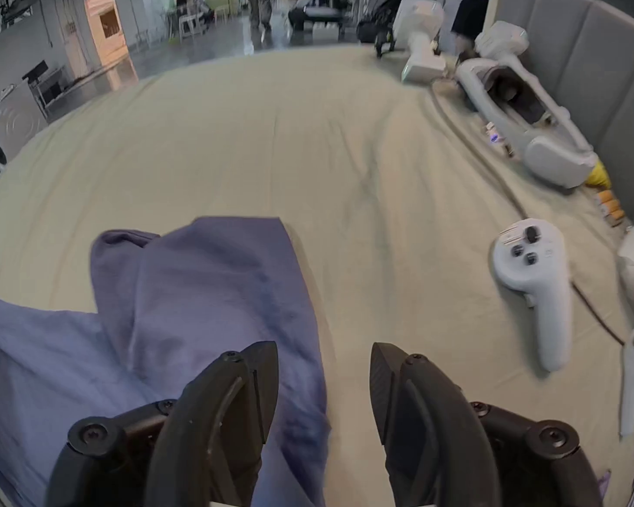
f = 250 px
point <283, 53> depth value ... 47.1 cm
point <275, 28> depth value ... 272.5 cm
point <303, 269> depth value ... 18.0 cm
